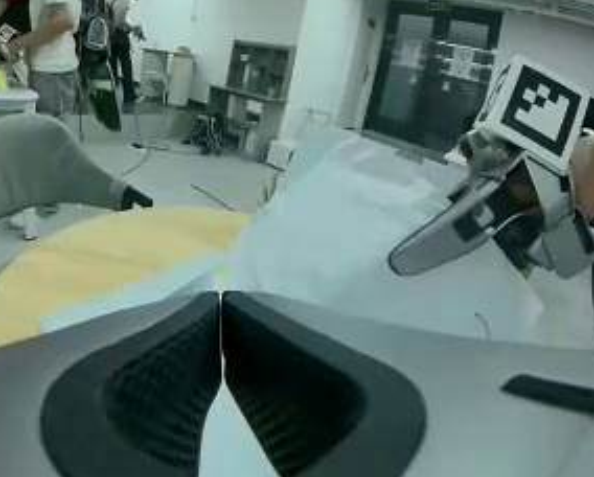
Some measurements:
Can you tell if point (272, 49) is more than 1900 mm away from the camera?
yes
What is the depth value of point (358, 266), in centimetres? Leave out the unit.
29.3
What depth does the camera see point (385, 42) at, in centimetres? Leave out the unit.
491.1
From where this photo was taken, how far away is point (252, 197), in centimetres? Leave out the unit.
257.7
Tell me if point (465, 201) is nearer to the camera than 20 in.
yes
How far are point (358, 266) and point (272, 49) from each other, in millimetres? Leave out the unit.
3480
